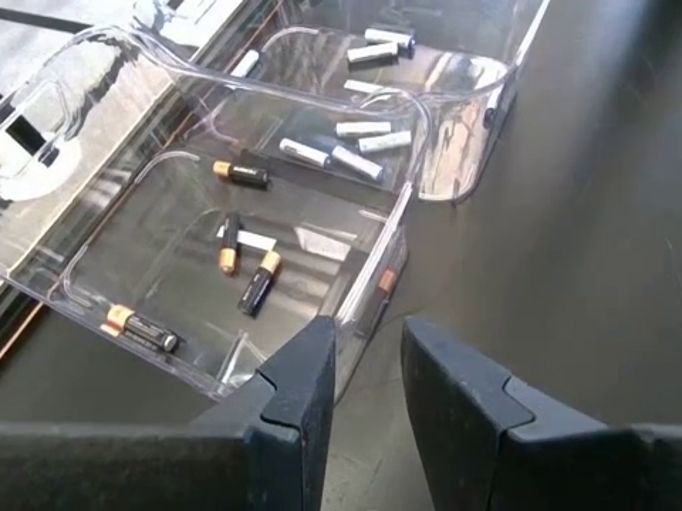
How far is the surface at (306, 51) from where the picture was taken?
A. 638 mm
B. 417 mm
B

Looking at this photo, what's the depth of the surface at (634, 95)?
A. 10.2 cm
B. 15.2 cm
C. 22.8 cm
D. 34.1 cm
D

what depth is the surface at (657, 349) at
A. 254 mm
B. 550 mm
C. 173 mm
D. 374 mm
A

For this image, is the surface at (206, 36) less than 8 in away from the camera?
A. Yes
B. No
B

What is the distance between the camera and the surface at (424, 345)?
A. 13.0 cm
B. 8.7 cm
B

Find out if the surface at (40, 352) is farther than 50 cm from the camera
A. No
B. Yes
A

